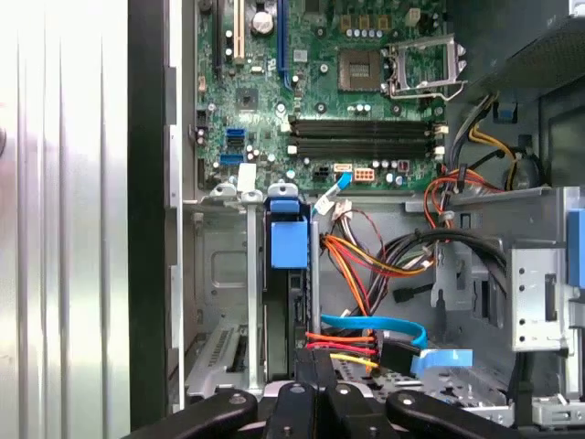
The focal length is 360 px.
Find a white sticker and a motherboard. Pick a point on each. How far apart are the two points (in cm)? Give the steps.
White sticker: pixel (247, 173), depth ≈ 29.0 cm
Motherboard: pixel (297, 80), depth ≈ 33.9 cm
Gap across the image ≈ 10.3 cm
Depth gap = 33.9 - 29.0 = 4.9 cm
Total distance = √(gap across the image² + depth gap²) = √(10.3² + 4.9²) = 11.4 cm
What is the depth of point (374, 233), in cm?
36.4
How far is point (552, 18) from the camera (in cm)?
23.3
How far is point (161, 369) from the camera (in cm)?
18.9
